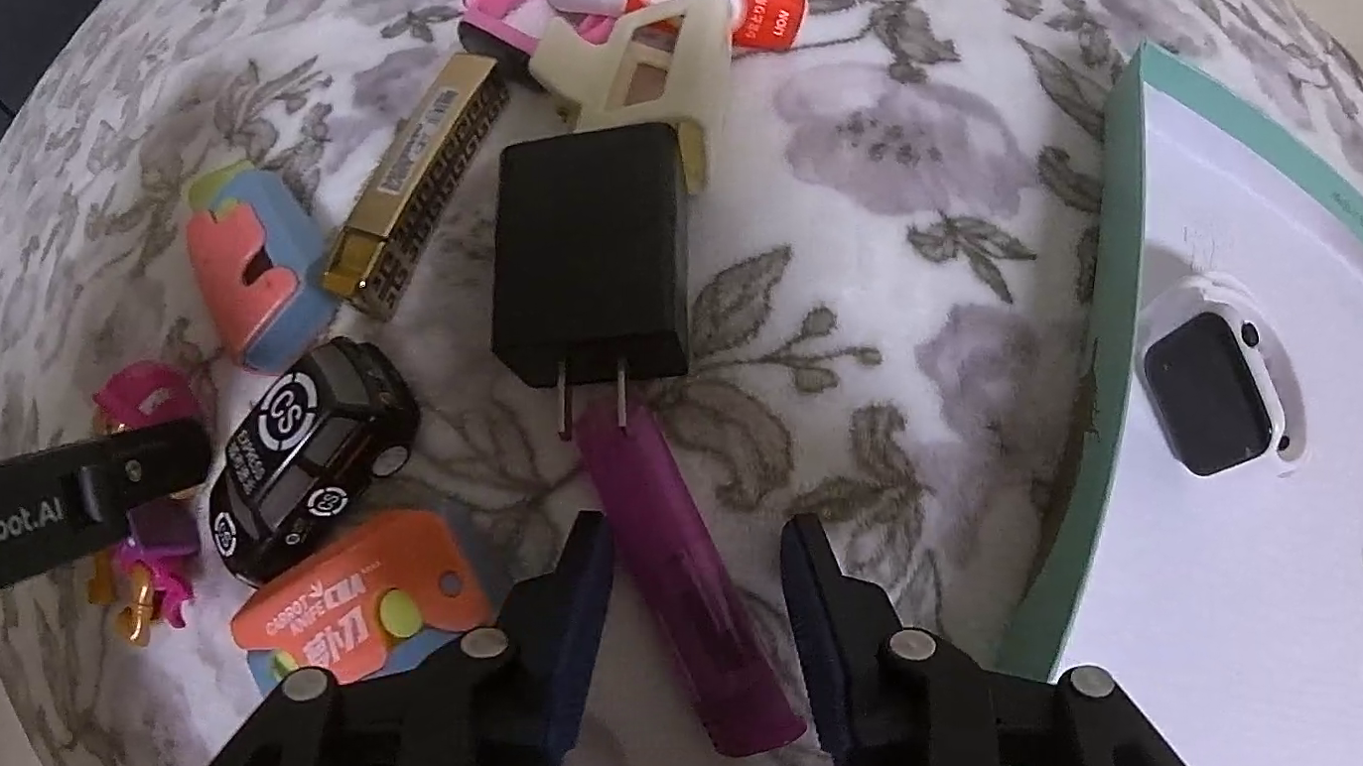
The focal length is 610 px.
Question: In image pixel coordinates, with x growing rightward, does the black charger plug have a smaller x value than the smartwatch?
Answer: yes

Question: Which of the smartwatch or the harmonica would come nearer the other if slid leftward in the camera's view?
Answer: the smartwatch

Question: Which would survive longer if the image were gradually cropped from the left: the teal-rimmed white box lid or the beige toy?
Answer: the teal-rimmed white box lid

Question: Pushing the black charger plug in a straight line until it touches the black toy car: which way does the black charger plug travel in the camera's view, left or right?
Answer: left

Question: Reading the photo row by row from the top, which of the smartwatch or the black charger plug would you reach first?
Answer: the black charger plug

